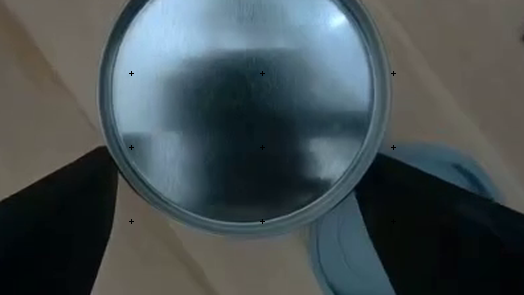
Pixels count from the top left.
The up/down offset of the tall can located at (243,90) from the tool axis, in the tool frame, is 0.025 metres up.
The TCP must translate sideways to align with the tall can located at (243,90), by 0.002 metres to the left.
